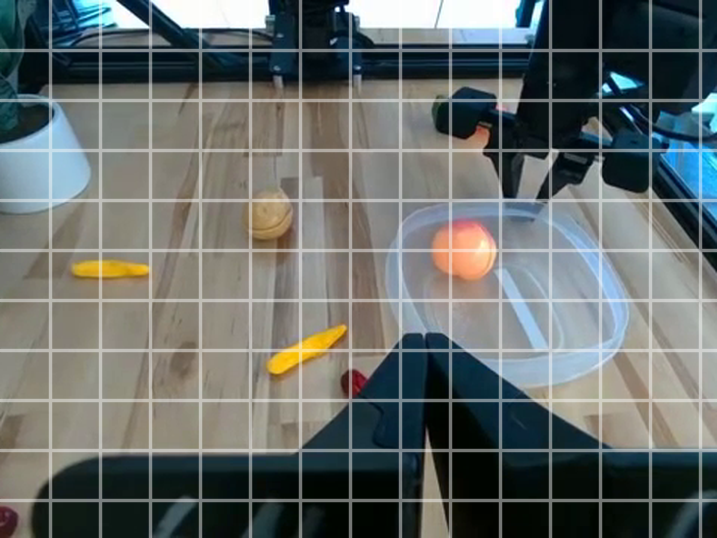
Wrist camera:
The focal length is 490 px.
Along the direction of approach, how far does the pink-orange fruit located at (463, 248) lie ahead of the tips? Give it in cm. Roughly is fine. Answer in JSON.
{"result_cm": 29}
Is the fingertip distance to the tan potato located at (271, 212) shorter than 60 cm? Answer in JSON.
{"result": true}
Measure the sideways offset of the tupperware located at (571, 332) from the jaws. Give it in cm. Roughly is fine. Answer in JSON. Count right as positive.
{"right_cm": 14}
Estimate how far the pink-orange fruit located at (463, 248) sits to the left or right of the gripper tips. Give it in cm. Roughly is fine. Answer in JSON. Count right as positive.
{"right_cm": 6}
